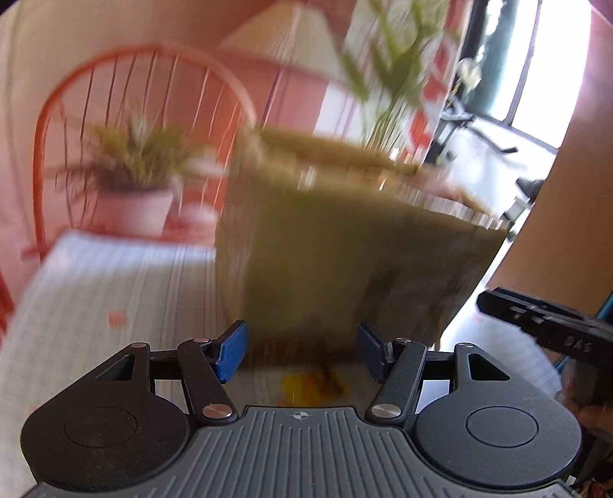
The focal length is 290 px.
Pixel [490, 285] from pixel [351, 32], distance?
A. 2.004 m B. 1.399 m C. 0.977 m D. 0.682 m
D
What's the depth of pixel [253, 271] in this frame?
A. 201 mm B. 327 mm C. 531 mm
A
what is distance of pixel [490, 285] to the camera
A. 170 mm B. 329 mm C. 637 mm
C
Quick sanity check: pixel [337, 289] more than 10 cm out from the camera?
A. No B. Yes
B
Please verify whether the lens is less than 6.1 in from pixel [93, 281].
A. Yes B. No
B
